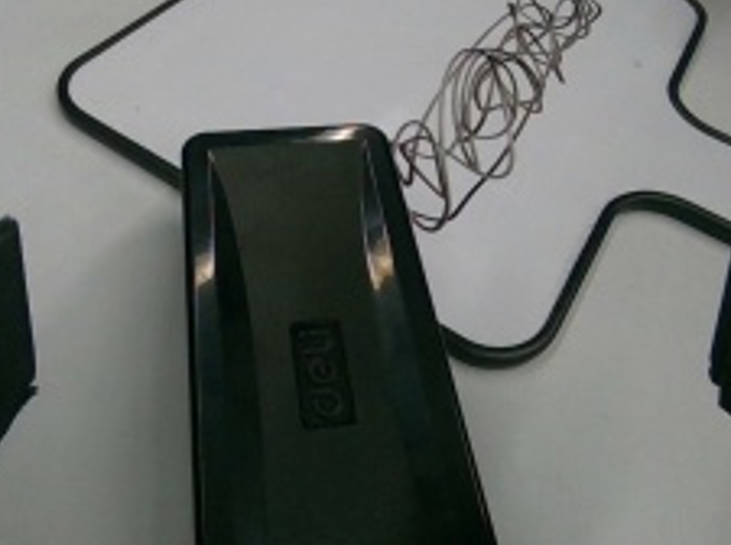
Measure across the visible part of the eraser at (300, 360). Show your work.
Real size ≈ 4.8 cm
Opposite edges: (194, 364), (443, 355)
Apparent size = √((443 − 194)² + (364 − 355)²) = 249 px
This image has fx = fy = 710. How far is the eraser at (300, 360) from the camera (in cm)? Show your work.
Depth = focal length × real size / apparent size = 710 × 4.8 / 249 = 13.7 cm
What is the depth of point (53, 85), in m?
0.223
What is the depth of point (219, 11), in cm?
25.4
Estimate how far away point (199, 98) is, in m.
0.223
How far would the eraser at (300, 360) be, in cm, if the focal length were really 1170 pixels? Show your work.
Depth = focal length × real size / apparent size = 1170 × 4.8 / 249 = 22.6 cm
